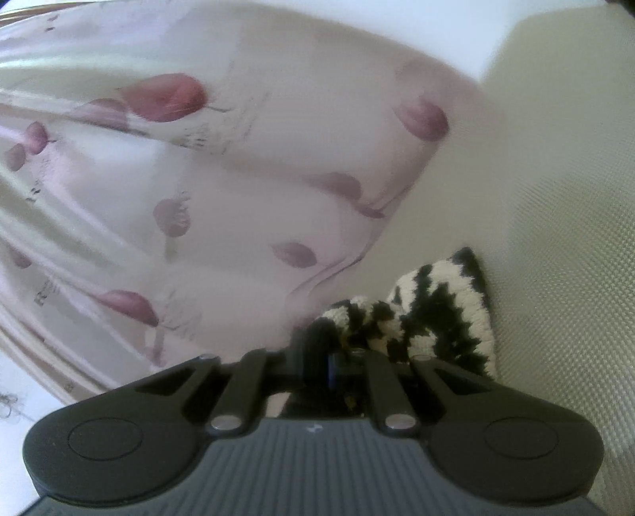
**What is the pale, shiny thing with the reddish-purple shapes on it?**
It is a sheet of fabric, possibly a curtain, printed with leaves and some writing.

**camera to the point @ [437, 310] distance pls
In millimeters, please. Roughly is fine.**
220 millimeters

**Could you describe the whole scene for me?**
The view is tilted, with a black and grey gripper along the bottom edge and a black-and-cream knitted item at its fingers. Behind it, a pale pinkish cloth with leaf prints and script fills the upper left. On the right is a beige surface with a fine mesh-like texture.

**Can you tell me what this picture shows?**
A dark gripper at the bottom of the view is up against a black-and-cream knitted item, with a pale leaf-printed fabric hanging beyond it.

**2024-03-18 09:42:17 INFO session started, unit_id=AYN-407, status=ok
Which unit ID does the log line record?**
The unit ID recorded is AYN-407.

